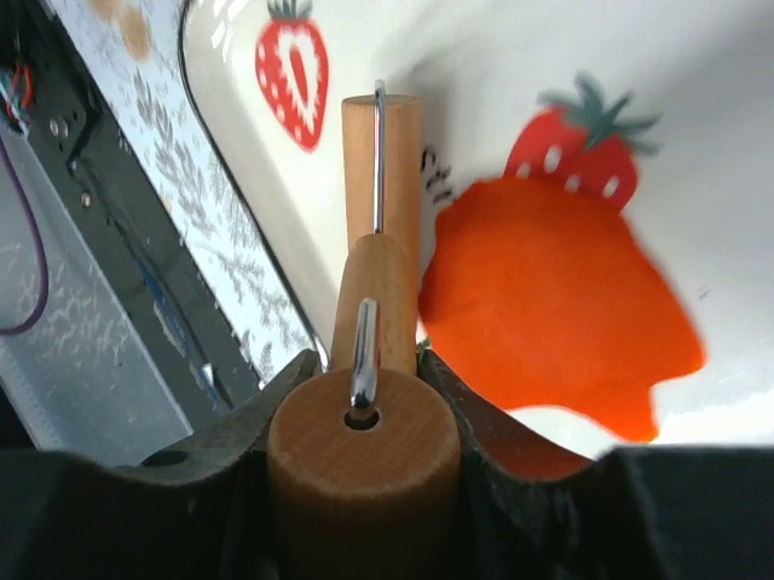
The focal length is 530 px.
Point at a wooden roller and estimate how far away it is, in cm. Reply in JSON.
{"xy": [363, 447], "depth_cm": 8.1}
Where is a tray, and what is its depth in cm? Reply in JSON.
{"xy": [751, 208], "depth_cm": 16.2}
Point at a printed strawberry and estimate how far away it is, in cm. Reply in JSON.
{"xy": [292, 63], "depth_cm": 24.5}
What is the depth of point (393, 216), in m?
0.202
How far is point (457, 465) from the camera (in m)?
0.081
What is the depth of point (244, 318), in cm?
34.2
